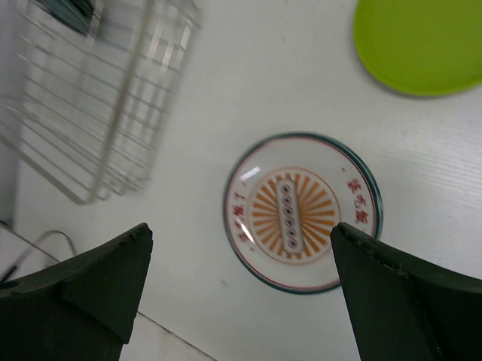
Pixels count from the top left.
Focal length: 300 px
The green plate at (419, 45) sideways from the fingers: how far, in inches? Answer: right 6.6
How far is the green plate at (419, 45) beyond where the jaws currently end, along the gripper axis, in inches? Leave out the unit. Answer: 7.8
